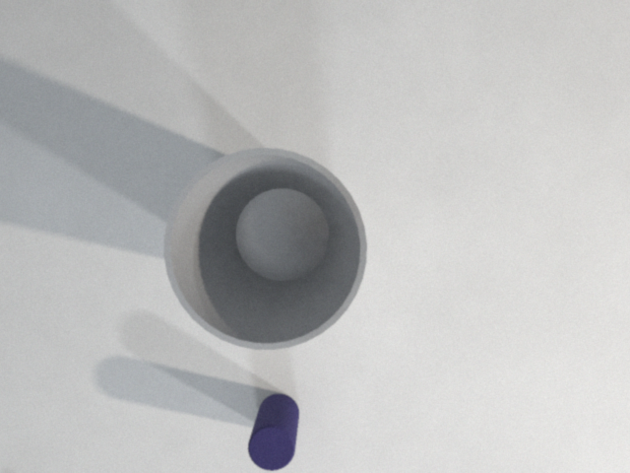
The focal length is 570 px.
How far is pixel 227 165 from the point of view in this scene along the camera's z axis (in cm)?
25.5

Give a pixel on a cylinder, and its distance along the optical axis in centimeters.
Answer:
[275,433], 31.1 centimeters

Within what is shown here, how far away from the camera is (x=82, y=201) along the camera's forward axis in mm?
356

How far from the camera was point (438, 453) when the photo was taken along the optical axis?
36.3 cm

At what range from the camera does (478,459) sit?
363mm

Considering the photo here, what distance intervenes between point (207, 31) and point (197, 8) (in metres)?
0.014

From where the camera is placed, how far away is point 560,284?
0.354m

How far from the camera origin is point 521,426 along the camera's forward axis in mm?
361

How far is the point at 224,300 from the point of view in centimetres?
28.8

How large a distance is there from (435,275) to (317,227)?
0.263 feet

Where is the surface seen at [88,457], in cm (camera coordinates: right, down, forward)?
(-14.4, 14.0, 36.7)

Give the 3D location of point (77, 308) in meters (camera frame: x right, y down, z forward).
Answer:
(-0.148, 0.045, 0.360)

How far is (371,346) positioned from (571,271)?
13.4 centimetres

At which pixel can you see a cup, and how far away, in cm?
(265, 248), 35.2 cm

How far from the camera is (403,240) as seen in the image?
0.354 m

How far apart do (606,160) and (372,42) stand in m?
0.162
